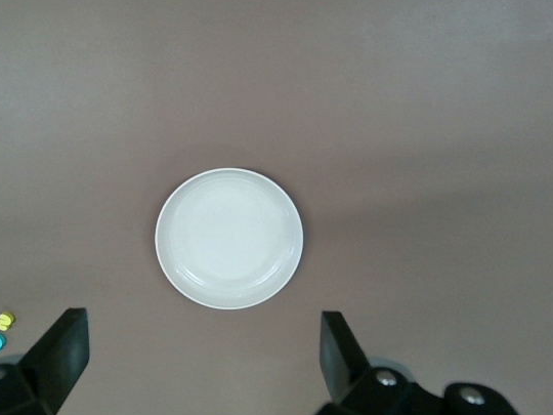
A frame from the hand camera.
> Along the approach direction, how far must the gripper still advance to reach the beige plate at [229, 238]?
Approx. 381 millimetres.
> Q: lateral offset of the beige plate from the end effector's fingertips.
Right: 9 millimetres.
